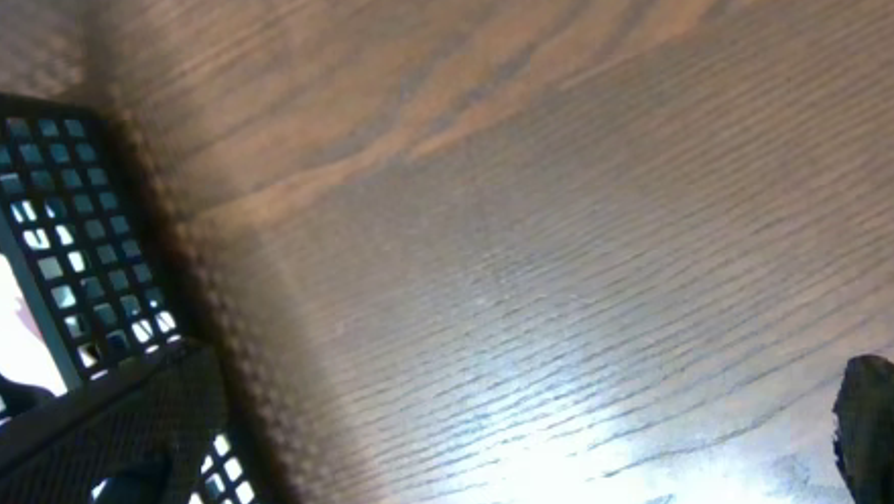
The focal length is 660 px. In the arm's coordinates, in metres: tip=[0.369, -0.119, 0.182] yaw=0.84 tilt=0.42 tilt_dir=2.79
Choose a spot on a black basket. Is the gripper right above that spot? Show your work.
Black basket: at (5, 181)
Where the gripper would land: (598, 223)
Error right in the image ≈ -0.224 m
Error up in the image ≈ 0.018 m
Image right, in the arm's axes = (cos(yaw), sin(yaw)) = (cos(0.84), sin(0.84)) = (0.667, 0.745)
Image up, in the arm's axes = (-sin(yaw), cos(yaw)) = (-0.745, 0.667)
Move = error right × image right + error up × image up = -0.224 × (0.667, 0.745) + 0.018 × (-0.745, 0.667) = (-0.163, -0.155) m
Goal = tip + move = (0.369, -0.119) + (-0.163, -0.155) = (0.206, -0.274) m
Distance to move = √((-0.163)² + (-0.155)²) = 0.225 m
Lined up (within 0.02 m)? 0.225 ≥ 0.02, so no
